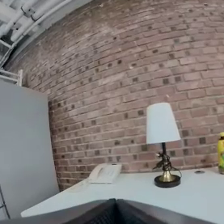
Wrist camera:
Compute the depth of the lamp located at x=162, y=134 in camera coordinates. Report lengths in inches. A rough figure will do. Approximately 19 inches.
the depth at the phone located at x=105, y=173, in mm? The depth is 693 millimetres.
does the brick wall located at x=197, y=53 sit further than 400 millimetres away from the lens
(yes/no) yes
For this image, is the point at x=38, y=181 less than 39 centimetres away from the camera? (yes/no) no
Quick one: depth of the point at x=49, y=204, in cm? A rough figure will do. 42 centimetres, roughly.
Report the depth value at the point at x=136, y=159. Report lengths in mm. Its depth is about 761 millimetres.
